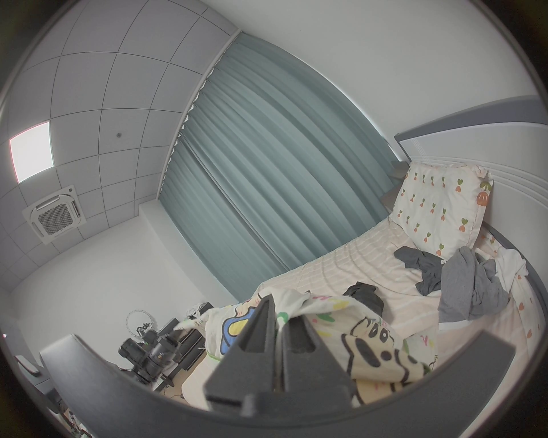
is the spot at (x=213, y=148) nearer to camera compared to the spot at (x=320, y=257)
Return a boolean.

false

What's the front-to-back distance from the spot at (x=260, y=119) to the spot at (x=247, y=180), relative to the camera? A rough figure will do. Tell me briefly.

0.3m, approximately.

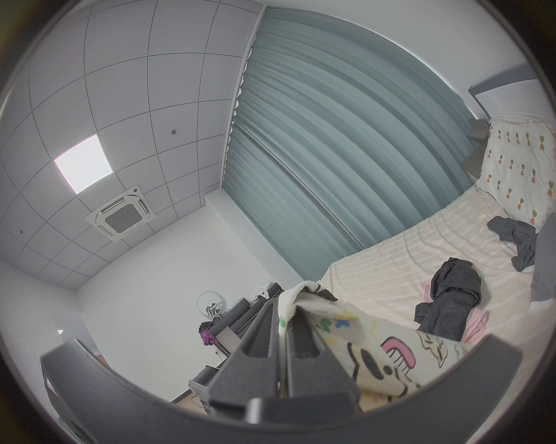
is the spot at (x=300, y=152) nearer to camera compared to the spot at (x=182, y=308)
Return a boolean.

true

